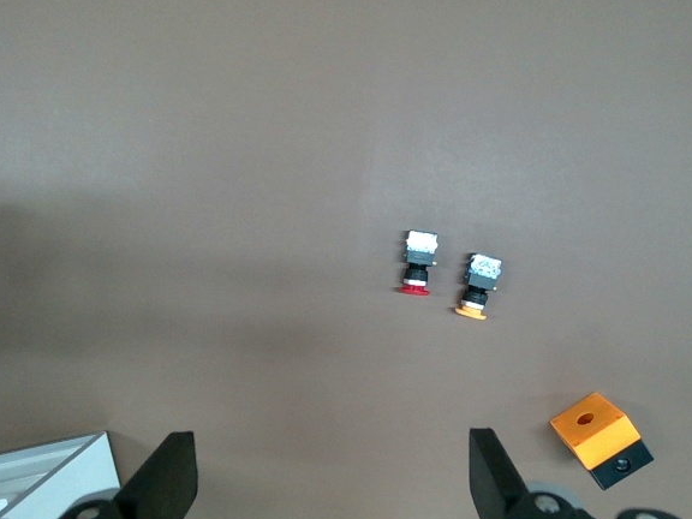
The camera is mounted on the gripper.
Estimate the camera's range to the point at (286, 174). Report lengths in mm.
It's about 582 mm away.
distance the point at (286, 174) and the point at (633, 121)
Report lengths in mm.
It's about 429 mm.
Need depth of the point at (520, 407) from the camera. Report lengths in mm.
The point at (520, 407) sits about 592 mm away.
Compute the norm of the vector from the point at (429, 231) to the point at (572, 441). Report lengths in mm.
About 302 mm.
